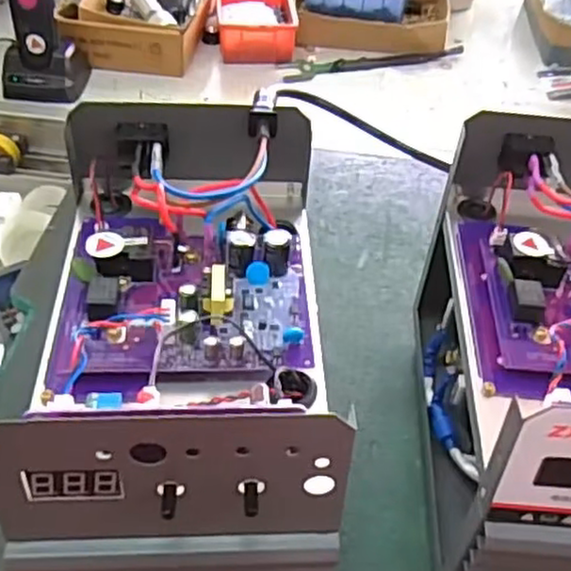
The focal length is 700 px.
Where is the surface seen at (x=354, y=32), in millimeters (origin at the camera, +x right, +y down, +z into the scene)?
(88, -323, 880)

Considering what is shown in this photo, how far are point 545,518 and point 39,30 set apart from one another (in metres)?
0.69

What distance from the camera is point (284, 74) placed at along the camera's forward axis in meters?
0.85

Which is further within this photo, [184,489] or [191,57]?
[191,57]

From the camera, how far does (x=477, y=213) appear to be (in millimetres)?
474

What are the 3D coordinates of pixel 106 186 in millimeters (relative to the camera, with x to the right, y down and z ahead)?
(-116, -64, 452)

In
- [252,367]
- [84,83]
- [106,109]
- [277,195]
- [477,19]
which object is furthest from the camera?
[477,19]

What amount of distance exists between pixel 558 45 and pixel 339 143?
1.131 ft

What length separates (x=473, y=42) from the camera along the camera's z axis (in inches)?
36.10

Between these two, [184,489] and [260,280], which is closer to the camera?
[184,489]

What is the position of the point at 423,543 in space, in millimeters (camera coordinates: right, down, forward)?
(88, 163, 450)

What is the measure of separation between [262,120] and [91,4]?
21.34 inches

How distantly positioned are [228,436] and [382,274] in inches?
13.78

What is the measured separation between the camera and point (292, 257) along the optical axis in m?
0.42

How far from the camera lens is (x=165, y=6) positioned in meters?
0.88

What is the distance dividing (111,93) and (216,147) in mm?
428

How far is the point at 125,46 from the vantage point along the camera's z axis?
2.661 ft

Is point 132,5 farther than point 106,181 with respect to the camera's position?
Yes

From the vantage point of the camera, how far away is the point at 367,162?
0.73 m

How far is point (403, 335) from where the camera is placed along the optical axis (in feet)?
1.87

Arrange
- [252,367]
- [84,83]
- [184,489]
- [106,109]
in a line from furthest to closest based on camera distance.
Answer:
[84,83] > [106,109] > [252,367] > [184,489]

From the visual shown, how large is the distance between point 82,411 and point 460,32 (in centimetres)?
82.3

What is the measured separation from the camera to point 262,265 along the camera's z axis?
397 millimetres
